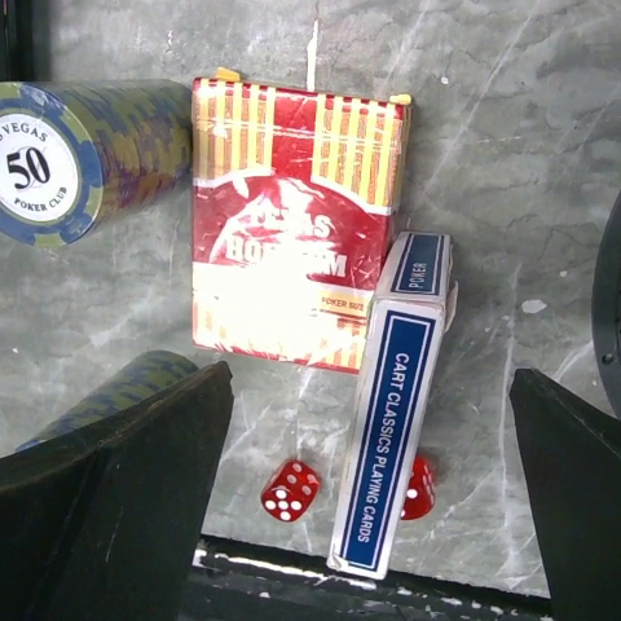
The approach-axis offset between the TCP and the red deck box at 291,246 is 51 mm.
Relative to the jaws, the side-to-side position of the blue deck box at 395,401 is 7 mm right.
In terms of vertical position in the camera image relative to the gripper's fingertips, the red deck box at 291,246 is further up.
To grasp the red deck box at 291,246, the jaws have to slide left.
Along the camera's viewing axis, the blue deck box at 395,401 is 145 mm out.
